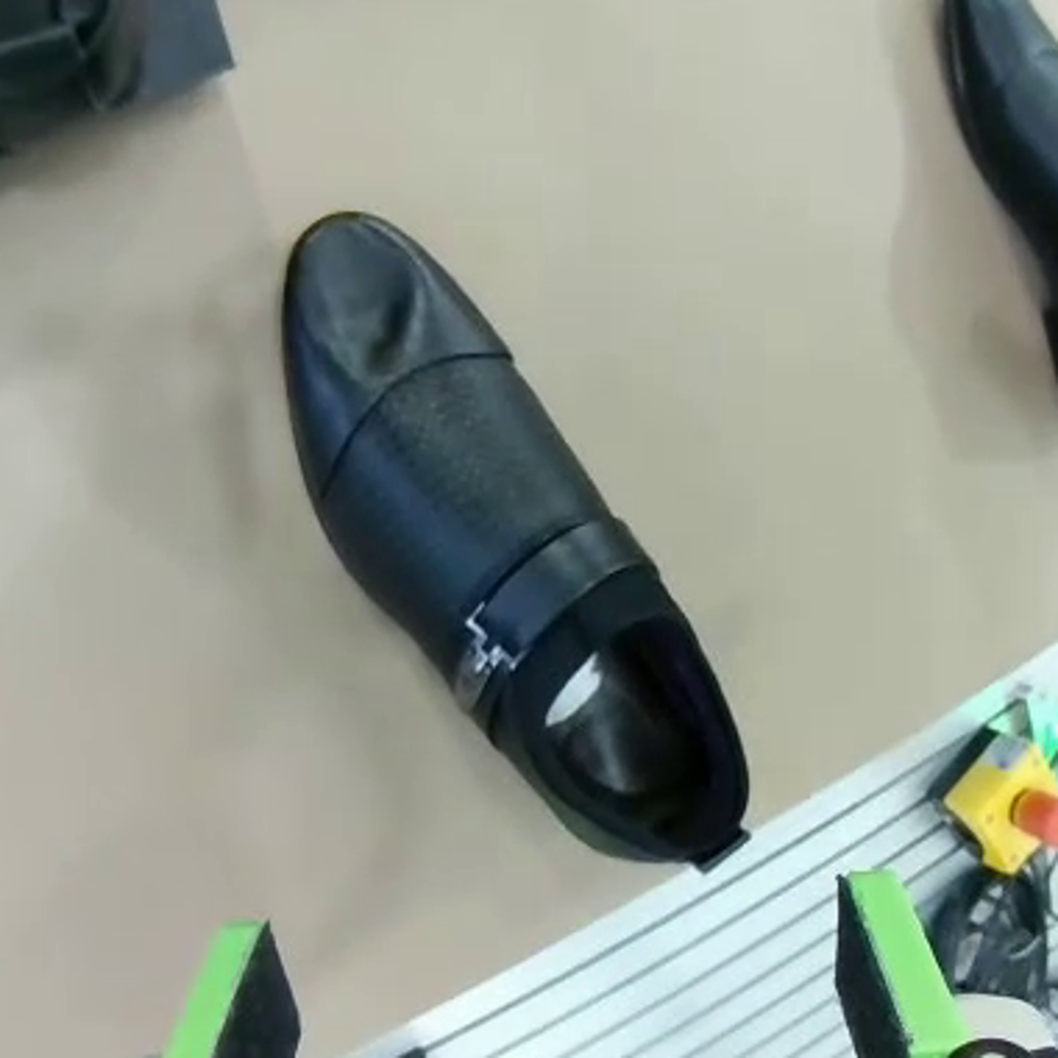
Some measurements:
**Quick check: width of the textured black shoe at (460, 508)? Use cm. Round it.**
9 centimeters

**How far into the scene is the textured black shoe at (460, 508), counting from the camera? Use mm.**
338 millimeters

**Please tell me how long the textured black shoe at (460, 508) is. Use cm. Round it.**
26 centimeters

